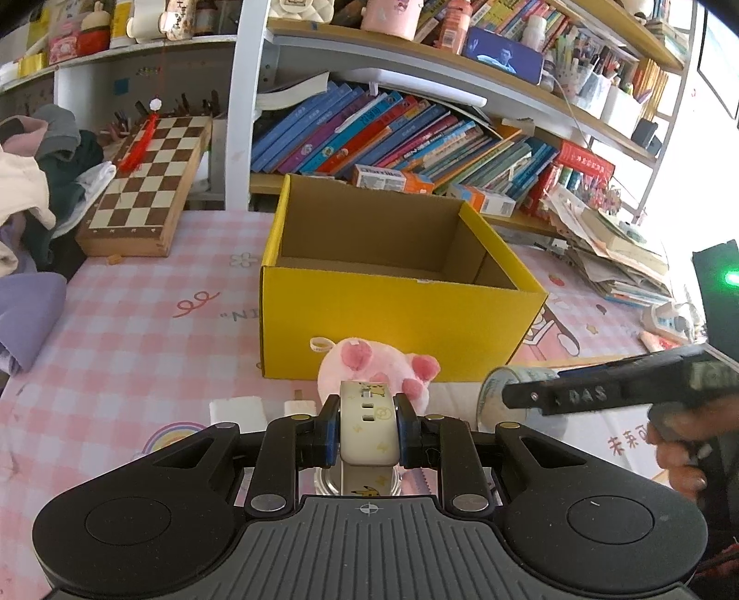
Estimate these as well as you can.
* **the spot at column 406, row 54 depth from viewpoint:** 48.9 cm
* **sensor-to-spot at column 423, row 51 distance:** 42.8 cm
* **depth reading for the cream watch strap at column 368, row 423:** 11.0 cm
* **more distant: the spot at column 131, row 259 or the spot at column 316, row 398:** the spot at column 131, row 259
